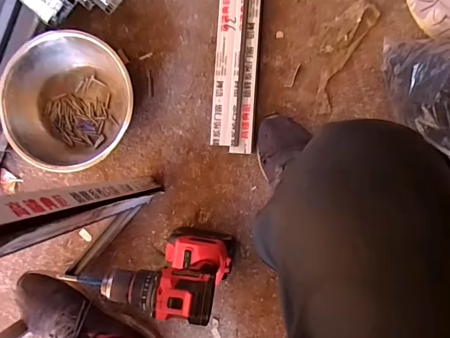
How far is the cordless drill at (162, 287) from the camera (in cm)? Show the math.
Edge pixels: (59, 276), (212, 307)
Actual size ≈ 23.2 cm
Size in pixels = √((212 − 59)² + (307 − 276)²) = 156 px
Focal length ≈ 380 px
Distance = focal length × actual size ÷ size in pixels = 380 × 23.2 ÷ 156 = 56.5 cm
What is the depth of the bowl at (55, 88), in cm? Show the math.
Edge pixels: (65, 29), (65, 173)
Actual size ≈ 26.0 cm
Size in pixels = 173 − 29 = 144 px
Distance = focal length × actual size ÷ size in pixels = 380 × 26.0 ÷ 144 = 68.6 cm
